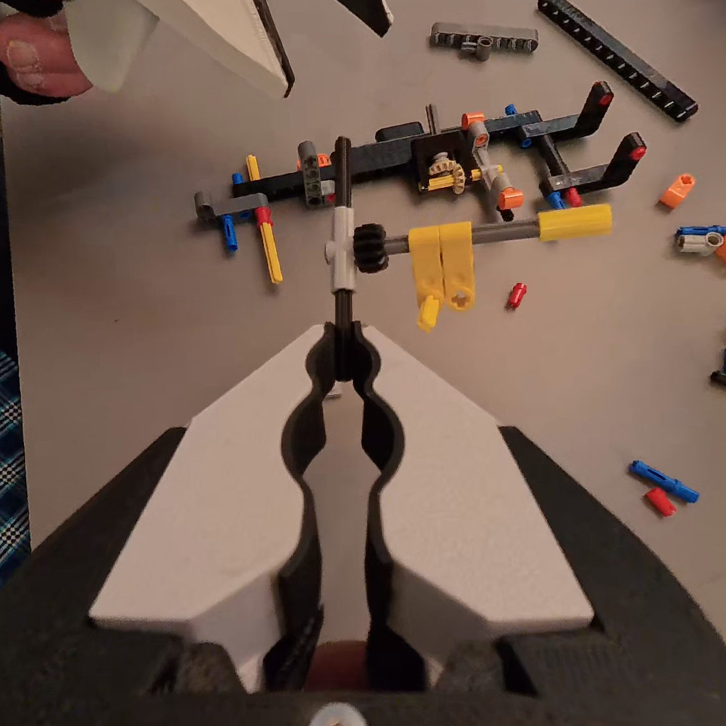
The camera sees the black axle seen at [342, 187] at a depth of 14.9cm.
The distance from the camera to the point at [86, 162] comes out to 25.1cm.
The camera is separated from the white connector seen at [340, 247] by 14.3cm.
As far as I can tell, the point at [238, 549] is 7.1cm from the camera.
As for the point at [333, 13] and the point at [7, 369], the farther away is the point at [333, 13].
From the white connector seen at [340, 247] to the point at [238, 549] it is 9.2cm.
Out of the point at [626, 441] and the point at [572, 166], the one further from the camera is the point at [572, 166].
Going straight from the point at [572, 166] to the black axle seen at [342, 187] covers 15.8cm.
